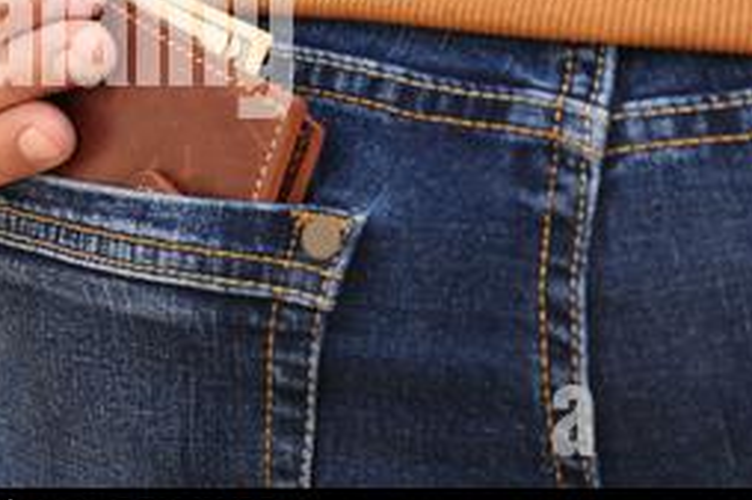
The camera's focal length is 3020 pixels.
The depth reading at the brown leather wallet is 1111 millimetres.
